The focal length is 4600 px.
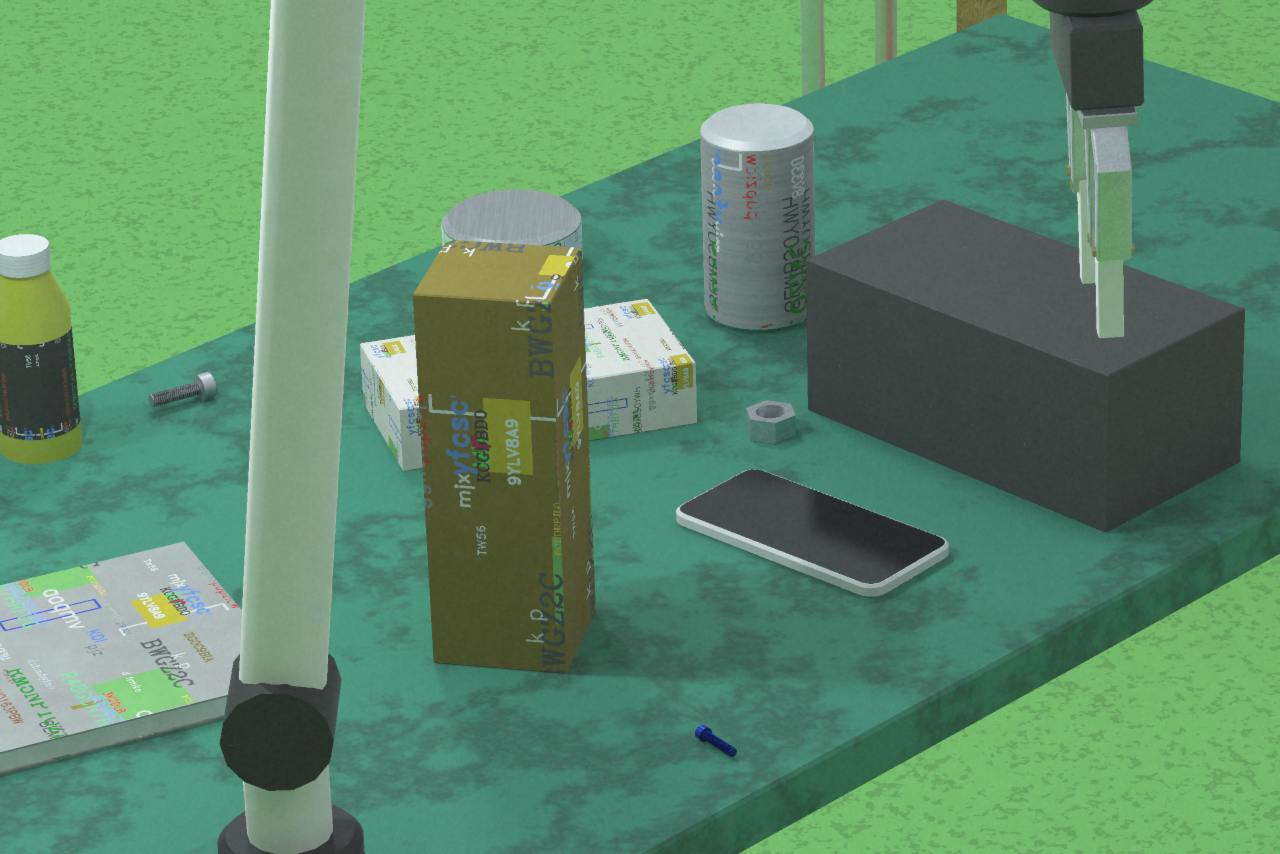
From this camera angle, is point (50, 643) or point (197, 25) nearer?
point (50, 643)

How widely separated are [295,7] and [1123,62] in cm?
35.1

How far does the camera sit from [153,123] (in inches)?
200.00

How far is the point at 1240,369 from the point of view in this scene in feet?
8.258

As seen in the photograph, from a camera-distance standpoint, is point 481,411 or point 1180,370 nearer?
point 481,411

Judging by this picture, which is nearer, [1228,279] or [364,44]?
[1228,279]

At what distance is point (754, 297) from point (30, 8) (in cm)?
285.0

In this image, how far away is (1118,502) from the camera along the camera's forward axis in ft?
8.116

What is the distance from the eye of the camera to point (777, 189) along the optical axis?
2.670 metres

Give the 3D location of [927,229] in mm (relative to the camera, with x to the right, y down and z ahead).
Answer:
(163, -112, 2608)

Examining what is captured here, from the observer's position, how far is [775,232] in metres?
2.682

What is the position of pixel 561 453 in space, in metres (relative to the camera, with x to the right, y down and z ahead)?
(-0.039, 0.013, 2.307)

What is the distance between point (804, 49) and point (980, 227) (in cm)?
152.9

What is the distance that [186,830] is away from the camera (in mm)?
2228

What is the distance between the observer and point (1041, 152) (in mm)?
2943

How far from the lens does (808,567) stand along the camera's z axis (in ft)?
7.997

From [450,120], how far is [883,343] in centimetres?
254.9

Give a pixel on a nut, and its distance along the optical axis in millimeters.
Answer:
(770,422), 2577 millimeters
